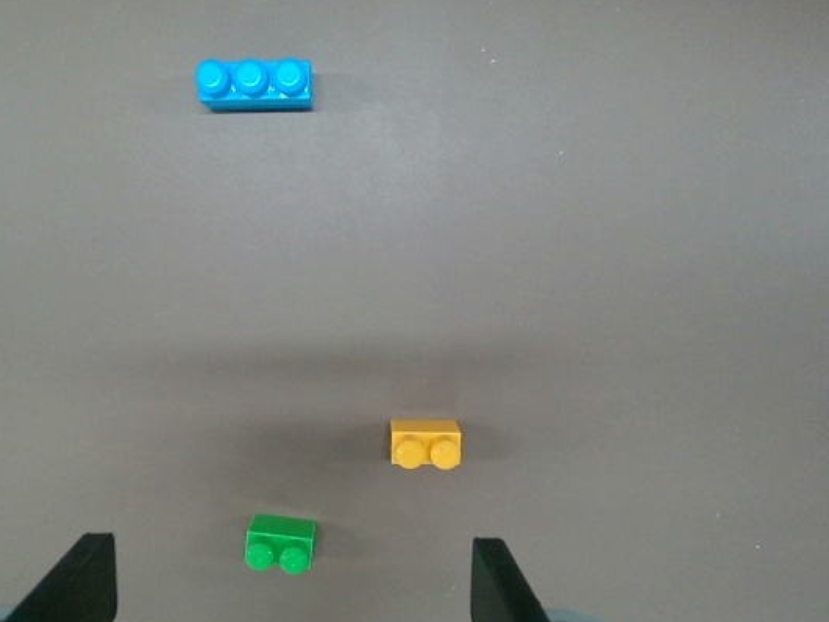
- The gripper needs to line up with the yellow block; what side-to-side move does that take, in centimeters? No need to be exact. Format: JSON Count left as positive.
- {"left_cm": -9}
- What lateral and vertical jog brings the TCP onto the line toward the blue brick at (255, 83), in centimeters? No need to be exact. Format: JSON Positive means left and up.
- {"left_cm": 5, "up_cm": 23}
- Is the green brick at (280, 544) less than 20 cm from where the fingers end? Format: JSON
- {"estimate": false}
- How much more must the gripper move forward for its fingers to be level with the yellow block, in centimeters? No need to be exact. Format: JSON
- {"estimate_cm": 38}
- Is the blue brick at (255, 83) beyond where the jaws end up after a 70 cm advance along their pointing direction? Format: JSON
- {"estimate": false}
